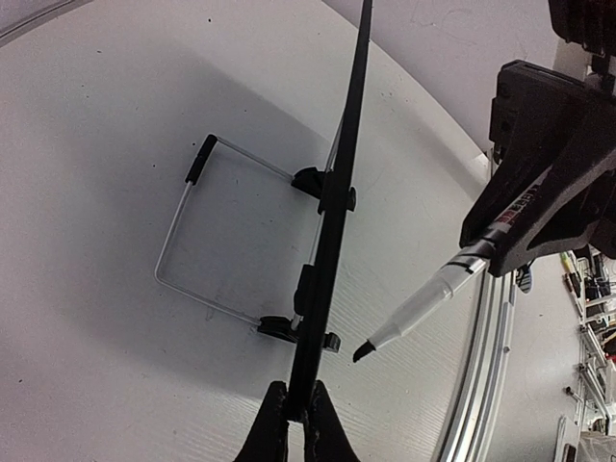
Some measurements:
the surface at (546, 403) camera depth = 44.0cm.
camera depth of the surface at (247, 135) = 34.5cm.
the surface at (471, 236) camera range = 10.2cm.
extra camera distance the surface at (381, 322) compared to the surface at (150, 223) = 7.7cm.
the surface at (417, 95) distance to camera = 58.0cm.
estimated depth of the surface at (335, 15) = 56.6cm.
